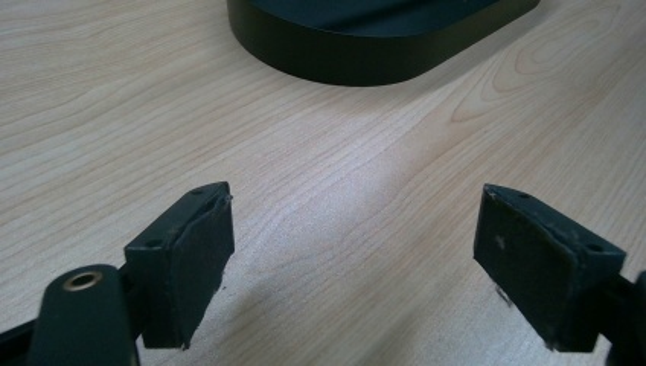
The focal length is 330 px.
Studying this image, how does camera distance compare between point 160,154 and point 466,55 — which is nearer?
point 160,154

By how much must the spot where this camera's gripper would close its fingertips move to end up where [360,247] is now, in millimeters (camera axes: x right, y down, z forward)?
(5, 18, 16)

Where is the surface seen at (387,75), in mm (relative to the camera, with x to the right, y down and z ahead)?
(36, -61, 186)

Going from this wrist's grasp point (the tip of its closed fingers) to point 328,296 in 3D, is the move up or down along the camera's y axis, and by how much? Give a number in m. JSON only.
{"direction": "down", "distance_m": 0.033}

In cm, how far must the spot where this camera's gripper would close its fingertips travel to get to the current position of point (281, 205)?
3.6

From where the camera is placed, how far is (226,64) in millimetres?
189

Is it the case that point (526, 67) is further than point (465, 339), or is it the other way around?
point (526, 67)

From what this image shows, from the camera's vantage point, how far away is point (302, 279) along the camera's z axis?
120mm

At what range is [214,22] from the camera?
213 mm

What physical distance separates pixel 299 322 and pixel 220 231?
0.151 ft

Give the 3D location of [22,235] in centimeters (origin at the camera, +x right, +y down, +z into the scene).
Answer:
(-11.0, 1.9, 12.0)

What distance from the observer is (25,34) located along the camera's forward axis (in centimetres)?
18.8

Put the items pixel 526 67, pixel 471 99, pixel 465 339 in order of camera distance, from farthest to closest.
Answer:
pixel 526 67 > pixel 471 99 > pixel 465 339

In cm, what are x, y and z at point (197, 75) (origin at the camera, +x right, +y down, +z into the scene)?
(-6.9, -5.9, 18.1)

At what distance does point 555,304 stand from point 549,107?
16.7 cm

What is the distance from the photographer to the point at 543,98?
0.197 metres

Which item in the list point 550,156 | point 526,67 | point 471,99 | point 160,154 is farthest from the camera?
point 526,67

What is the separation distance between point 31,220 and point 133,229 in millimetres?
38

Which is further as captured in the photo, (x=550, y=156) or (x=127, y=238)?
(x=550, y=156)

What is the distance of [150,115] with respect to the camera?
161mm

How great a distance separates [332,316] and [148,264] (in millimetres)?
69

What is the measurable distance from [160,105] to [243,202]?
7.3cm

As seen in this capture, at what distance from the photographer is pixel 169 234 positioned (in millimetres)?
67

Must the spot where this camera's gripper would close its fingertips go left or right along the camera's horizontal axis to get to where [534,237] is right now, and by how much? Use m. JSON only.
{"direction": "right", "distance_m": 0.037}

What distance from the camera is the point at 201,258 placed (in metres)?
0.077

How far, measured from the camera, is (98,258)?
0.118 m

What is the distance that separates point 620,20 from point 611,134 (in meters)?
0.159
